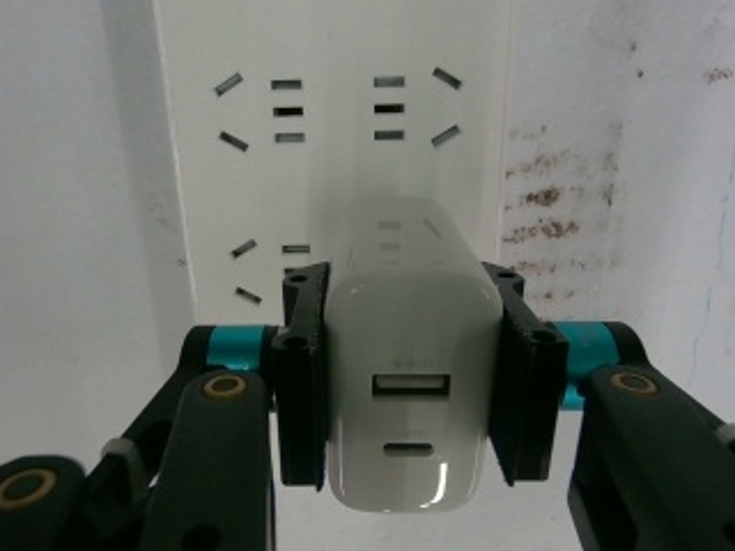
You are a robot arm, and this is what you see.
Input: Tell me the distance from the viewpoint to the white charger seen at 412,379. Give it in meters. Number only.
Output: 0.085
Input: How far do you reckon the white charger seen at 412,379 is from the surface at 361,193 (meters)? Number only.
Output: 0.061
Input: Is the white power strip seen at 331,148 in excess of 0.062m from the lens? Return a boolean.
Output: True
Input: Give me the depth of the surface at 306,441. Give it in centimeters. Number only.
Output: 8.1
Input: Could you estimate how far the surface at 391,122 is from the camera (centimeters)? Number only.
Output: 12.6
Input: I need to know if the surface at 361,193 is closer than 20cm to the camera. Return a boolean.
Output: True
